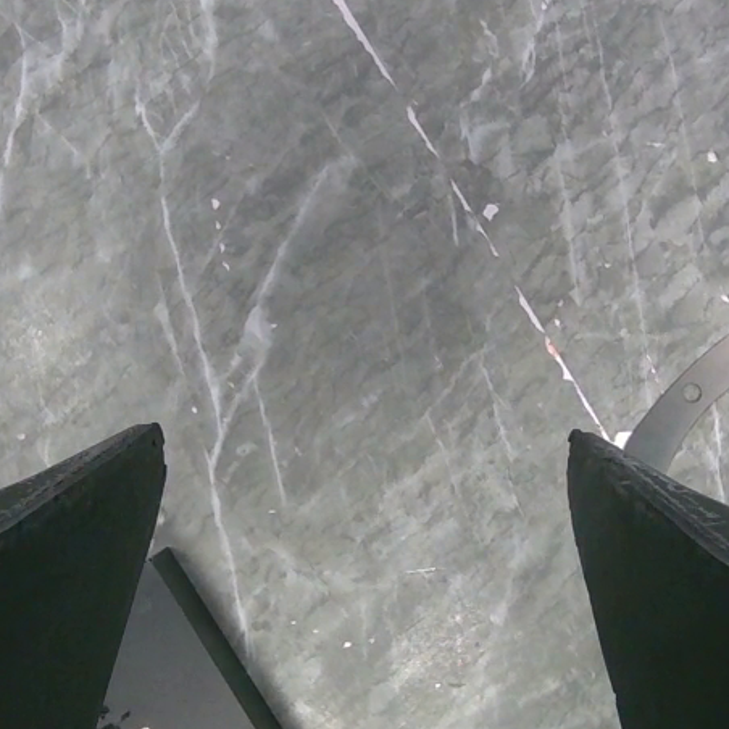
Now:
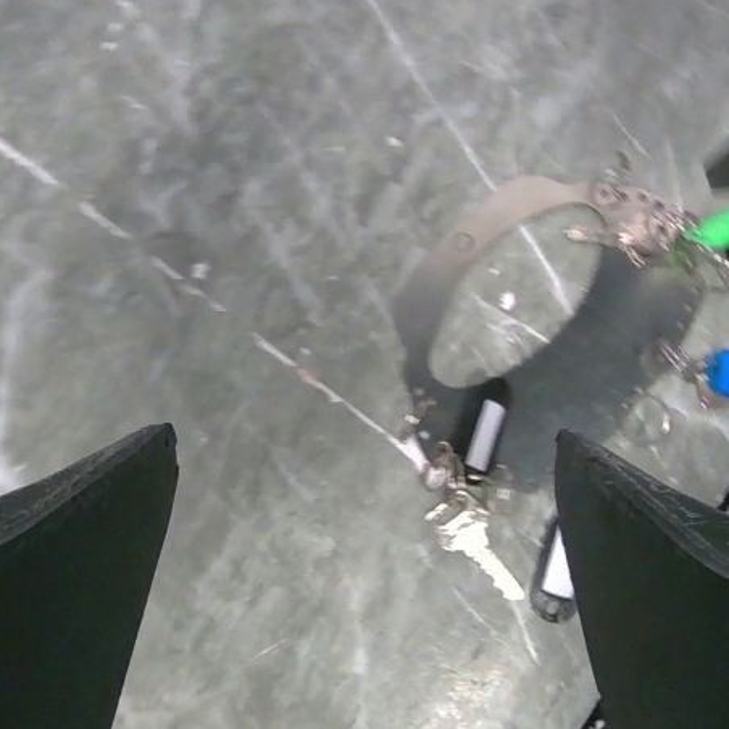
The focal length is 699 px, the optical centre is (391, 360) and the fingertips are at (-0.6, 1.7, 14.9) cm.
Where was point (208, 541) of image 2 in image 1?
[410, 456]
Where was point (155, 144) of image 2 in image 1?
[492, 76]
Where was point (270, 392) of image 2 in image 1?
[511, 347]
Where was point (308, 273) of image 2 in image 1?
[587, 252]
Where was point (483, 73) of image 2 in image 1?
out of view
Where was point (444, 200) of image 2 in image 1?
out of view
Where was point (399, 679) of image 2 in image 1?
[527, 642]
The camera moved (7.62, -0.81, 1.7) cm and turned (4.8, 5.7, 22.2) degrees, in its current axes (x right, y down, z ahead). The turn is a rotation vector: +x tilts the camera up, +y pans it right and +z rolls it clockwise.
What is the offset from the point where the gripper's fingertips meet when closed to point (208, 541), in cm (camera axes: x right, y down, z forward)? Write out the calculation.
Same point in image 1: (410, 456)
Lens distortion: small
Corrected for the turn = (410, 456) rotated by (-4.8, -5.7, -22.2) degrees = (389, 514)
Disparity in x = 389 - 208 = 181 px
Pixels from centre = 389 - 391 = -2 px
Depth = (focal length * move right - pixels from centre * move ahead) / disparity = (699 * 7.62 - (-2) * 1.7) / 181 = (5326.38 - (-3.4)) / 181 = 5329.78 / 181 = 29.4 cm
Right of the camera = (x - centre x) * depth / focal length = (208 - 391) * 29.4 / 699 = -7.7 cm
Down from the camera = (y - centre y) * depth / focal length = (541 - 360) * 29.4 / 699 = 7.6 cm
Offset = (right, down, depth) - fingertips = (-7.7, 7.6, 29.4) - (-0.6, 1.7, 14.9) = (-7.1, 5.9, 14.5) cm
Between the fingers? no
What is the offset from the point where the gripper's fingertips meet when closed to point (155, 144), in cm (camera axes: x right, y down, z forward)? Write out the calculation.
Same point in image 1: (492, 76)
Lens distortion: small
Corrected for the turn = (492, 76) rotated by (-4.8, -5.7, -22.2) degrees = (322, 138)
Disparity in x = 322 - 155 = 167 px
Pixels from centre = 322 - 391 = -69 px
Depth = (focal length * move right - pixels from centre * move ahead) / disparity = (699 * 7.62 - (-69) * 1.7) / 167 = (5326.38 - (-117.3)) / 167 = 5443.68 / 167 = 32.6 cm
Right of the camera ~ -11.1 cm
Down from the camera ~ -10.2 cm
Offset = (right, down, depth) - fingertips = (-11.1, -10.2, 32.6) - (-0.6, 1.7, 14.9) = (-10.5, -11.9, 17.7) cm
Between the fingers? no
